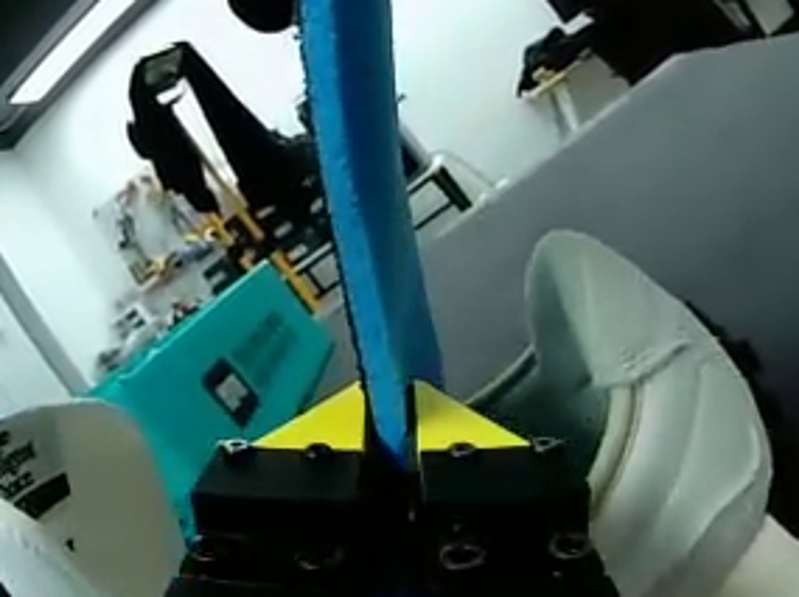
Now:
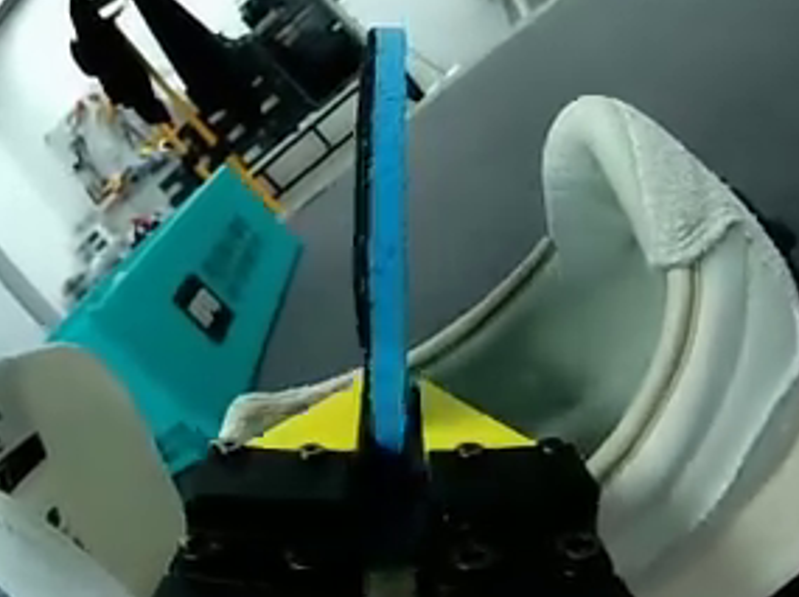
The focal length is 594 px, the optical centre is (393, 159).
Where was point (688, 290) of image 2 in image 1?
[628, 408]
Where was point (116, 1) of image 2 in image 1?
[175, 88]
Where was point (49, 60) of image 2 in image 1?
[104, 138]
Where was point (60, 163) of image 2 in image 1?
[106, 240]
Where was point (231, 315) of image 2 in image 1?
[257, 401]
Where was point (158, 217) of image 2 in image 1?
[198, 303]
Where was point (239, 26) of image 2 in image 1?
[295, 125]
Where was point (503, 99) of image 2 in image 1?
[539, 216]
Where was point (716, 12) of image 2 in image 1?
[743, 135]
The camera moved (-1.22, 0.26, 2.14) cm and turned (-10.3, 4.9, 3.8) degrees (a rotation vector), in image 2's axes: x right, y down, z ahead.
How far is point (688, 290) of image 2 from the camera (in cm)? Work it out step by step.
Same point in image 1: (628, 408)
Lens distortion: too large to triangulate
Depth ≈ 9.3 cm
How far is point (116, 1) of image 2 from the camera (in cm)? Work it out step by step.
Same point in image 1: (175, 88)
Lens distortion: too large to triangulate
Depth ≈ 226.9 cm
